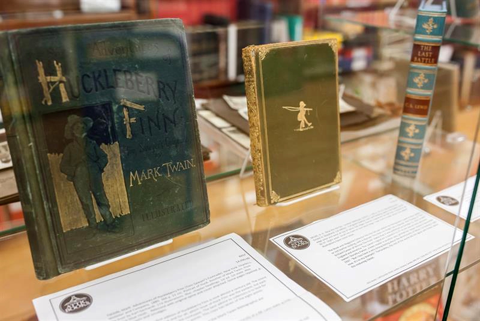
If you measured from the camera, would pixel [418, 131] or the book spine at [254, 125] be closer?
The book spine at [254, 125].

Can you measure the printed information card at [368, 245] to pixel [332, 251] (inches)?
Approx. 1.7 in.

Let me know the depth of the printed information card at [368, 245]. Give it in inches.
Approx. 29.1 in.

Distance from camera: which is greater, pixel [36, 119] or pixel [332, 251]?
Pixel [332, 251].

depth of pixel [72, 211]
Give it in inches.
Approx. 26.1 in.

